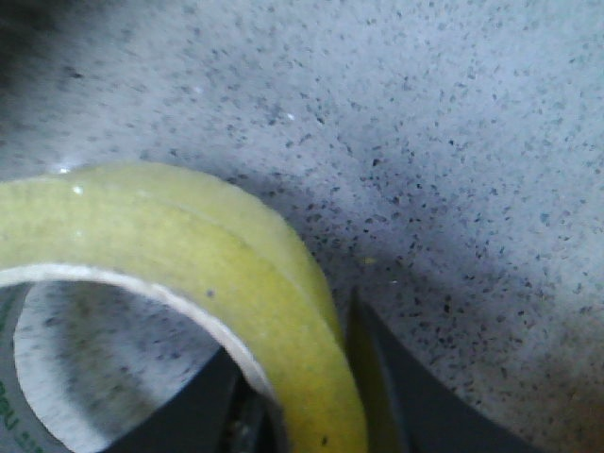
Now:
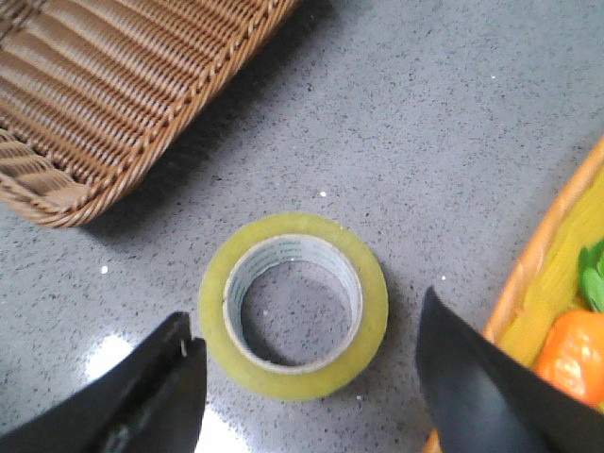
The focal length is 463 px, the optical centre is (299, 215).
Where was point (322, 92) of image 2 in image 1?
out of view
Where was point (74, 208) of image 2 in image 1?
out of view
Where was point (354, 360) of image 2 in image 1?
out of view
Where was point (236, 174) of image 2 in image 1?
[112, 65]
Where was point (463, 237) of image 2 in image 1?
[551, 211]
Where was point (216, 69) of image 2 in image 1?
out of view
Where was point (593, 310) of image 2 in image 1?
out of view
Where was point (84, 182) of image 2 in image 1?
out of view
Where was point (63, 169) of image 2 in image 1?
out of view
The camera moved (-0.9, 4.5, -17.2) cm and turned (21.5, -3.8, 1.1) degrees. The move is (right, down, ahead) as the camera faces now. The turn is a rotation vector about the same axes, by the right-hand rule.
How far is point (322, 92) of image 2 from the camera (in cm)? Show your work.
Same point in image 1: out of view, so can't triangulate
Depth ≈ 38.1 cm
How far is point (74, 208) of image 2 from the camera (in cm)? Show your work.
Same point in image 1: out of view, so can't triangulate
Depth ≈ 27.7 cm
